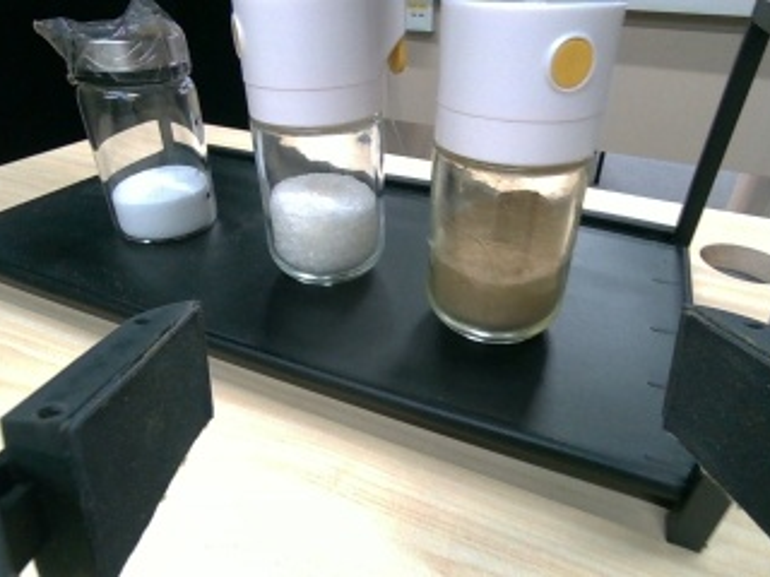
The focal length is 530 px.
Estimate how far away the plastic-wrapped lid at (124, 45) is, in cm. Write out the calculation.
Actual size ≈ 5.6 cm
Edges: (66, 58), (181, 33)
Size in pixels = √((181 - 66)² + (58 - 33)²) = 118 px
Depth = focal length × actual size / size in pixels = 530 × 5.6 / 118 = 25.2 cm
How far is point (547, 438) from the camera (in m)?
0.175
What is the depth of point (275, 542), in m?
0.160
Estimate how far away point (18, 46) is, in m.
0.818
